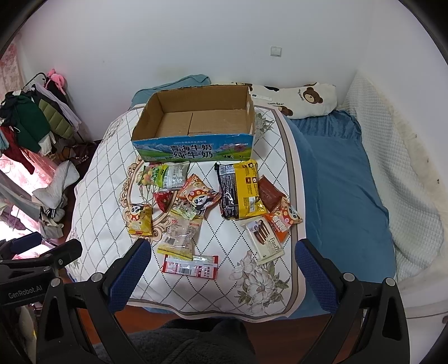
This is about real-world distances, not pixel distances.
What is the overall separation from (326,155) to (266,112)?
0.511 meters

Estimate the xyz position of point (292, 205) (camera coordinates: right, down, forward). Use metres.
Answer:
(0.178, 0.044, 0.425)

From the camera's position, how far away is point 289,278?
0.360 meters

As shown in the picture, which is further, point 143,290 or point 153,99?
point 153,99

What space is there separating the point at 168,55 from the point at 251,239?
1.373 meters

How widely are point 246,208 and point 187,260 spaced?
18.2cm

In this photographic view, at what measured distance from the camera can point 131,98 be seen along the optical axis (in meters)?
1.315

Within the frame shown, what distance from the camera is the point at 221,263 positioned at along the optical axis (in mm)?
367

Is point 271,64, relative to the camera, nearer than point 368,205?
No

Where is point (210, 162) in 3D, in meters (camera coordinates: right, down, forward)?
(-0.036, -0.072, 0.476)

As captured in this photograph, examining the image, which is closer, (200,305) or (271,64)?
(200,305)

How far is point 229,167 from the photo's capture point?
1.461 ft

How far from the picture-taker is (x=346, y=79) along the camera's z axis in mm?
928

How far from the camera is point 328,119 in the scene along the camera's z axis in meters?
1.026

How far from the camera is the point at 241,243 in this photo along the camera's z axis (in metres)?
0.384

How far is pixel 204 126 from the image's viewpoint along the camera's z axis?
53.9 centimetres

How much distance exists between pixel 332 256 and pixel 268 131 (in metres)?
0.583
